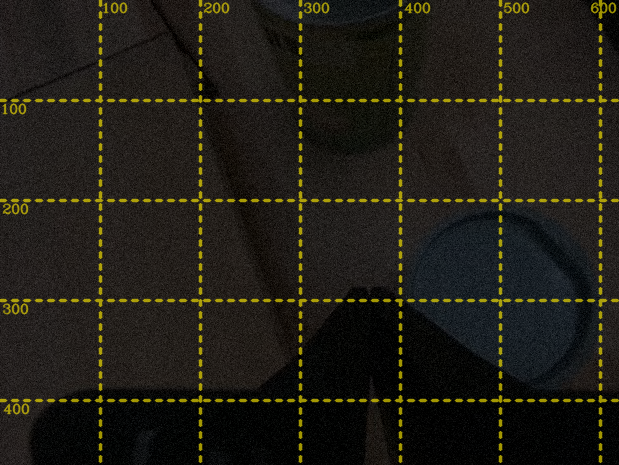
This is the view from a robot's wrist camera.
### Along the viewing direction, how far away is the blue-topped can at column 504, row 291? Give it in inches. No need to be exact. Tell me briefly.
6 inches or so.

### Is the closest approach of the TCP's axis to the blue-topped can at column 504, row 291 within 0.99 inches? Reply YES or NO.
NO

